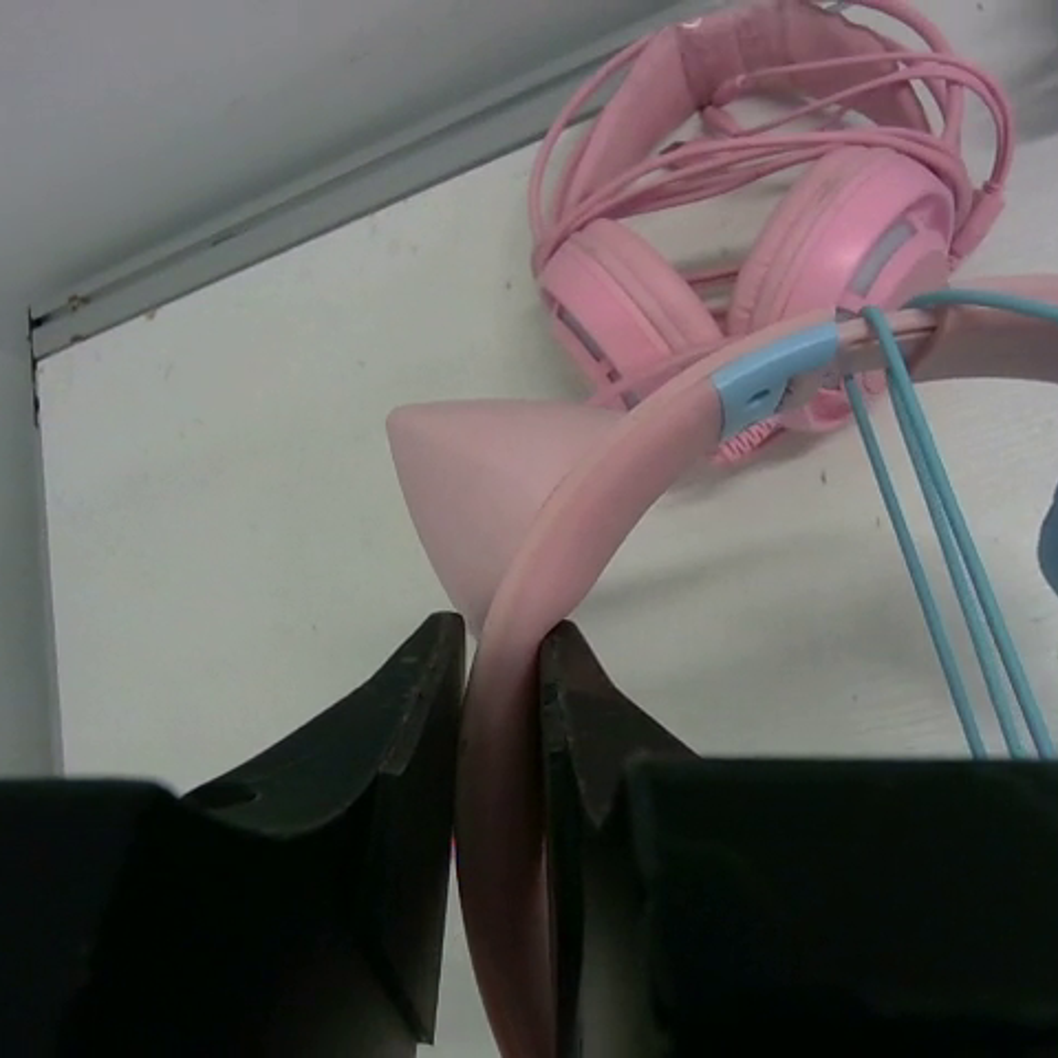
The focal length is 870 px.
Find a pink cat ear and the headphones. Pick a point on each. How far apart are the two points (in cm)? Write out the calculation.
Pink cat ear: pixel (479, 463), depth ≈ 15.1 cm
Headphones: pixel (882, 219), depth ≈ 27.1 cm
Offset in the image plane ≈ 14.9 cm
Depth offset = 27.1 − 15.1 = 12.0 cm
Straight-line distance = √(offset in the image plane² + depth offset²) = √(14.9² + 12.0²) = 19.1 cm
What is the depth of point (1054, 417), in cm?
33.4
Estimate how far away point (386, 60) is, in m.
0.463
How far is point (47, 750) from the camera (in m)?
0.571
